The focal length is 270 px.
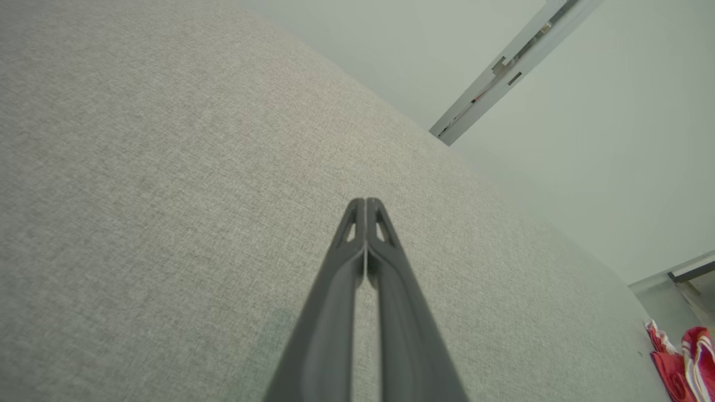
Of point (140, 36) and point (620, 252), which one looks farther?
point (620, 252)

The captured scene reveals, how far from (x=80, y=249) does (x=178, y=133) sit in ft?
0.295

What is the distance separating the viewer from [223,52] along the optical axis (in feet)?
0.863

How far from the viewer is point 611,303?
404mm

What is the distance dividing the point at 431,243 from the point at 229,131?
19.4 cm

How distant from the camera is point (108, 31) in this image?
20.5cm

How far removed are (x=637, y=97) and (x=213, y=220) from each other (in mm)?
886

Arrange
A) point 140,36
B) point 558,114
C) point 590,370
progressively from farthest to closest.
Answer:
point 558,114 → point 590,370 → point 140,36

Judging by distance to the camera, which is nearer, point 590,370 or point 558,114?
point 590,370

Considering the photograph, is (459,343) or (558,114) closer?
(459,343)

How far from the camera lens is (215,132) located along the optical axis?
0.196 meters

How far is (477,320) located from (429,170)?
6.81 inches

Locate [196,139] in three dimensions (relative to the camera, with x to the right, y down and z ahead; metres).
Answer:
(-0.112, -0.035, 0.184)

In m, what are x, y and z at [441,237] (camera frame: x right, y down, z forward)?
(0.079, 0.045, 0.264)

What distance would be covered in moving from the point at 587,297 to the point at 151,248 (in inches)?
19.18

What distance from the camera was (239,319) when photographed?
13.9 centimetres

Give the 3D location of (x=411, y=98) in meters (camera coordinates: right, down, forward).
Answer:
(0.133, -0.237, 0.698)

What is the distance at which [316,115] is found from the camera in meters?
0.275

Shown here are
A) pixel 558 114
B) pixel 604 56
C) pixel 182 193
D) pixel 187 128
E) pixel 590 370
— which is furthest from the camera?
pixel 558 114

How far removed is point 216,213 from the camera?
0.162 metres

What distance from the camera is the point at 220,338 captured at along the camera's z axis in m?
0.131

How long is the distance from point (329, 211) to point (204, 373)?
12.2 cm

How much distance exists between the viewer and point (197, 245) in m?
0.147
